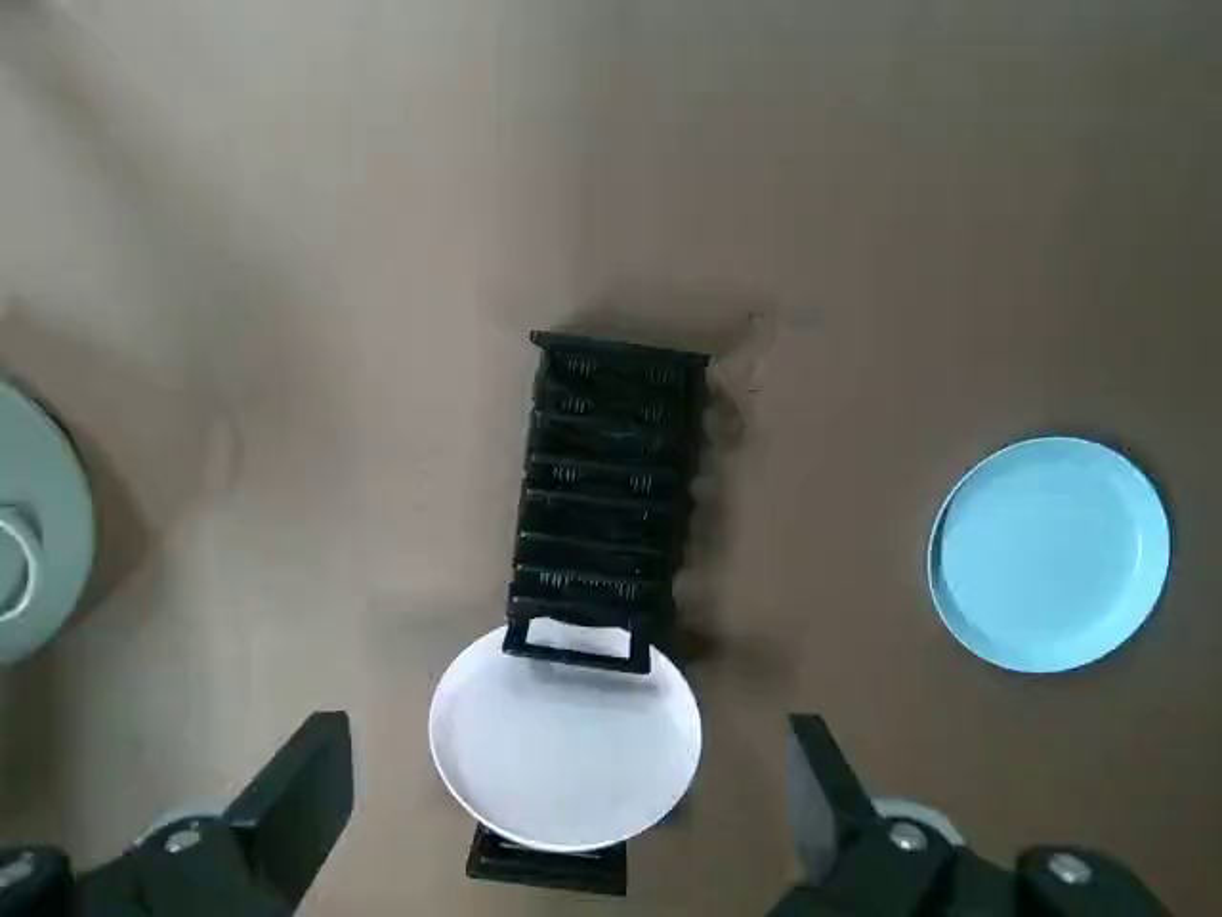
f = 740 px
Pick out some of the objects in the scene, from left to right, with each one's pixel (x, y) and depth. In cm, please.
1. white plate: [42, 476]; 53.7 cm
2. white plate: [552, 757]; 50.6 cm
3. black plastic dish rack: [611, 459]; 53.4 cm
4. light blue plate: [1049, 554]; 57.7 cm

